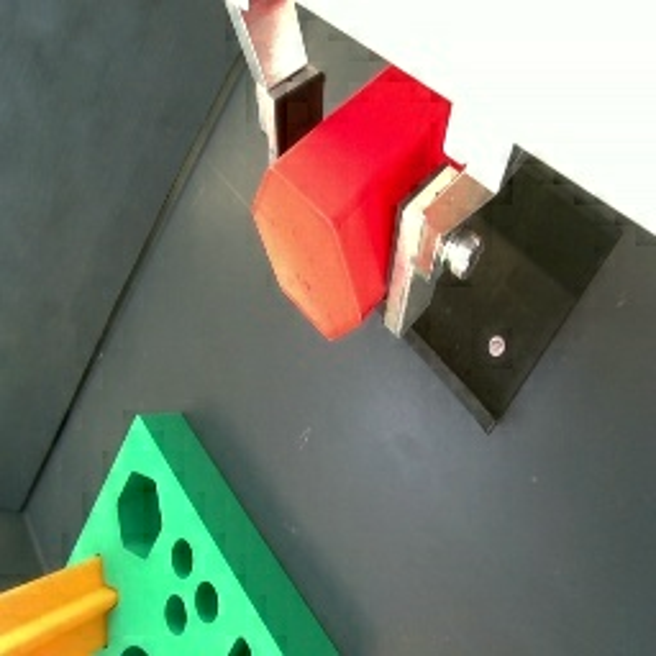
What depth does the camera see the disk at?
can't see any disk
